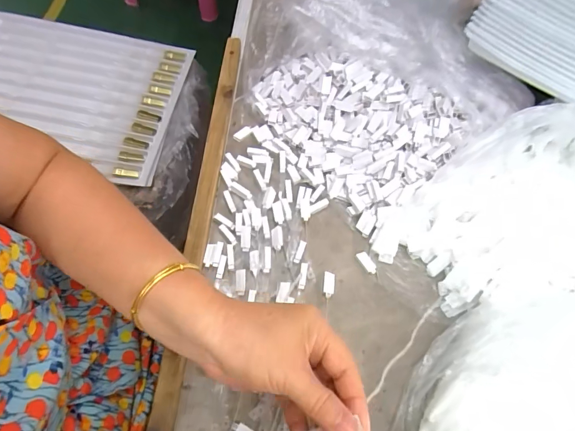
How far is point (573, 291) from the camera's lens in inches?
15.09

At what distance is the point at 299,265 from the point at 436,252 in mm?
143

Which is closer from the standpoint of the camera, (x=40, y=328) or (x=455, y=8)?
(x=40, y=328)

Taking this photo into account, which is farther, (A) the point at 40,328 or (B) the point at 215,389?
(B) the point at 215,389

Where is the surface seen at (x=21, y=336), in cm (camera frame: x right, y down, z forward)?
(-17.8, 8.1, 26.3)

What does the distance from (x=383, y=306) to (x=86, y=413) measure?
0.29 meters

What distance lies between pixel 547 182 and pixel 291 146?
27.1 centimetres

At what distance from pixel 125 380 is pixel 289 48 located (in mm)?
402

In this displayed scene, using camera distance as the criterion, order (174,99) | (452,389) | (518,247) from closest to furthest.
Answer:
(452,389) → (518,247) → (174,99)

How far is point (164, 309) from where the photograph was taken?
0.878 ft

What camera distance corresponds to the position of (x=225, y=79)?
18.88 inches

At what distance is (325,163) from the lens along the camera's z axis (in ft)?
1.52

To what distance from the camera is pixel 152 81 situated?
71.7cm

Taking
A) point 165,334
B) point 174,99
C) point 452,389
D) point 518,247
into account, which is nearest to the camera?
point 165,334

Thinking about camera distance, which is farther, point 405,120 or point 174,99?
point 174,99

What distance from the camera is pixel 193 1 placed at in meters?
1.46

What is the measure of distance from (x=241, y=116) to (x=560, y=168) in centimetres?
35.7

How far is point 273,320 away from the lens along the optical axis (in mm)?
262

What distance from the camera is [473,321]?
1.212ft

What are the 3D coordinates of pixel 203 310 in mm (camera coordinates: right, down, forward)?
(-55, 61, 262)

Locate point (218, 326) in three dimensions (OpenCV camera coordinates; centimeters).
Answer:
(-4.4, 7.0, 25.5)

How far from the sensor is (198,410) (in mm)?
354

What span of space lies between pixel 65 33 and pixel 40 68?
102mm
